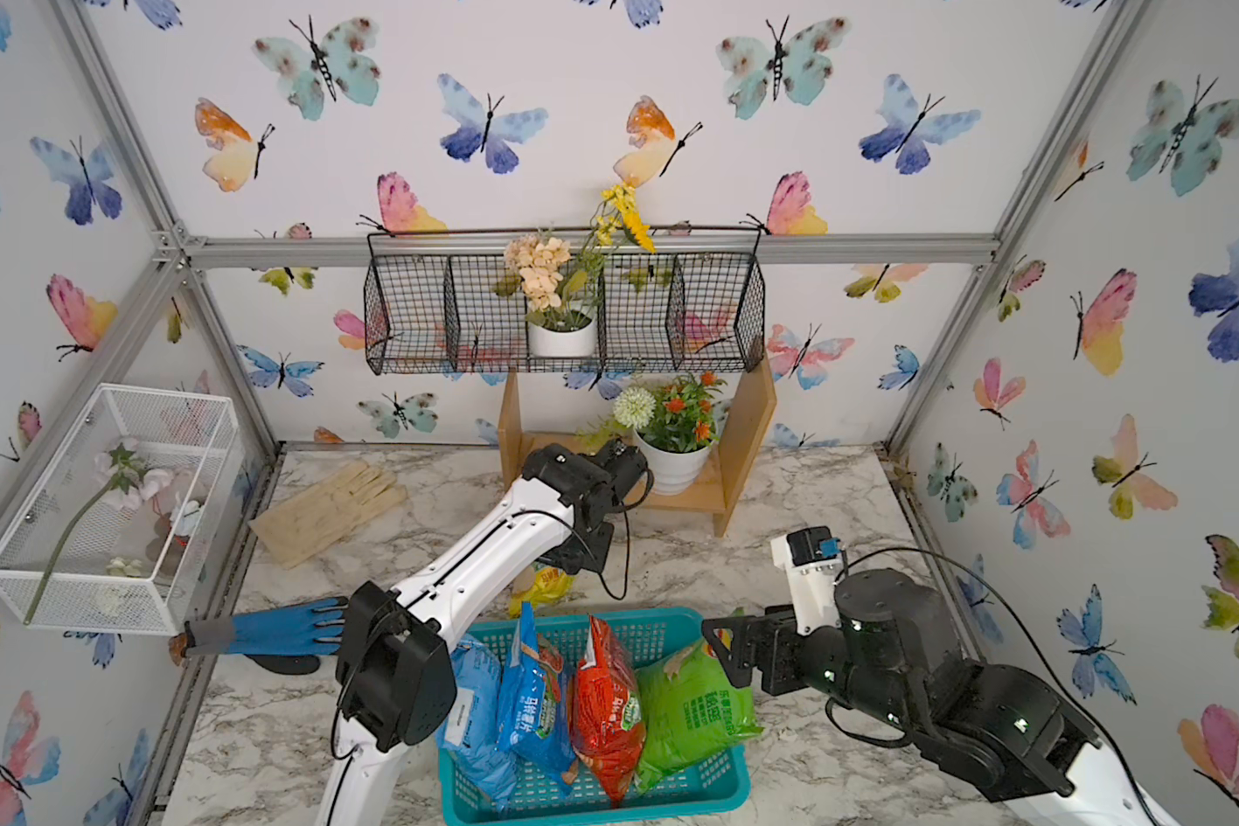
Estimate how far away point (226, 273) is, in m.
1.00
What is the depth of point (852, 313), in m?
1.04
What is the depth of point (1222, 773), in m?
0.65
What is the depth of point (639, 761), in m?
0.81
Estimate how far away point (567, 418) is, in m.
1.16
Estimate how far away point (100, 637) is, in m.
0.83
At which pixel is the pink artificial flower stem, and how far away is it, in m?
(129, 480), 0.761 m
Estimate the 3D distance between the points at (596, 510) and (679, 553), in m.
0.47
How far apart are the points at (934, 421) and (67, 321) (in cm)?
133.6
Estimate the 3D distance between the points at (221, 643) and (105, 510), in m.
0.27
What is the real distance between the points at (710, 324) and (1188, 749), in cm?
76.7
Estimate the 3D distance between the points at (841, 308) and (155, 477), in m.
0.99
